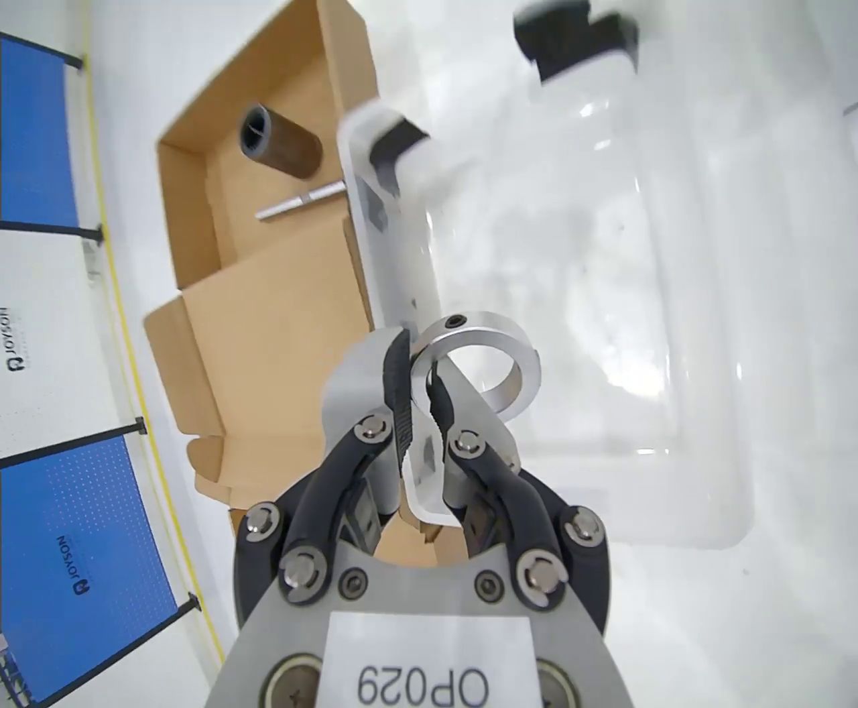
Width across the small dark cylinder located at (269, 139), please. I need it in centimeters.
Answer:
5.0 cm or so.
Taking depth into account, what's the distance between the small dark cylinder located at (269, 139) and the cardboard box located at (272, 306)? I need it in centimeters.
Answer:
Close to 16.0 cm.
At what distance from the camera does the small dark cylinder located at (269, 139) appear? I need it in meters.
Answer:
Around 0.298 m.
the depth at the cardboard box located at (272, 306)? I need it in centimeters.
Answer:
Looks like 33.9 cm.
